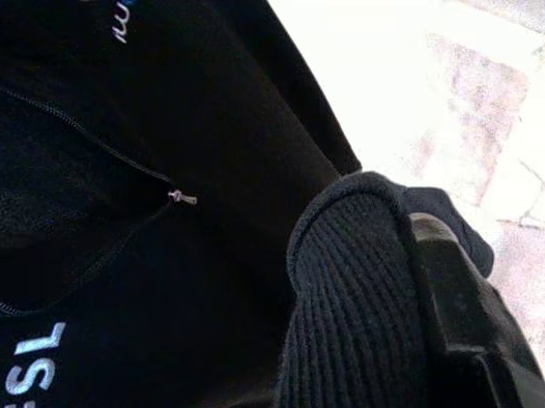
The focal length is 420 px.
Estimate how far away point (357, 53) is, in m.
0.773
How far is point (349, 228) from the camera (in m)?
0.073
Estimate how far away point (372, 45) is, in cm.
76.8
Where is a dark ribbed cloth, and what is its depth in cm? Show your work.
Pixel: (338, 242)
Opposite edges: (294, 314), (419, 318)
Size in pixels = √((419 − 294)² + (318 − 314)²) = 125 px
Physical size ≈ 2.0 cm
Depth = focal length × physical size / size in pixels = 420 × 2.0 / 125 = 6.7 cm
